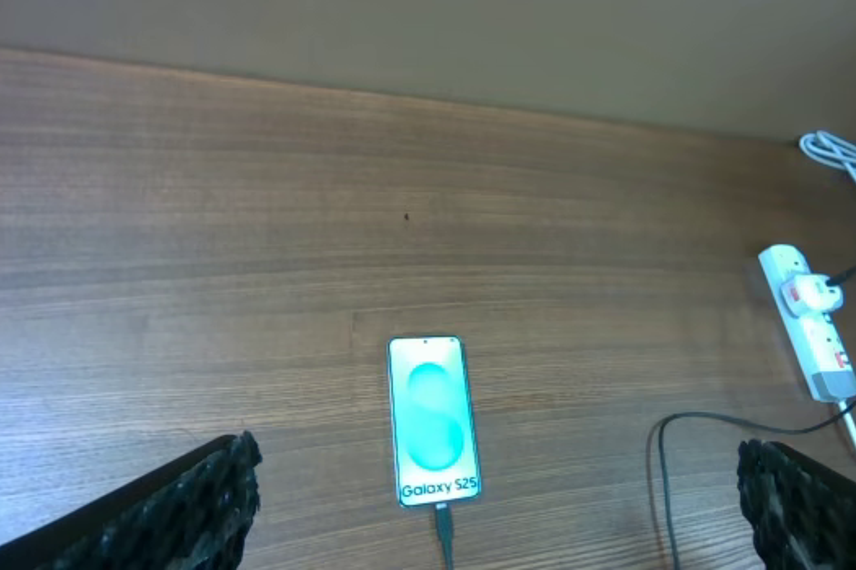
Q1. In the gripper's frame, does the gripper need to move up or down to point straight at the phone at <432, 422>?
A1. Down.

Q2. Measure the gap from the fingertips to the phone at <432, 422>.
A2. 38 cm.

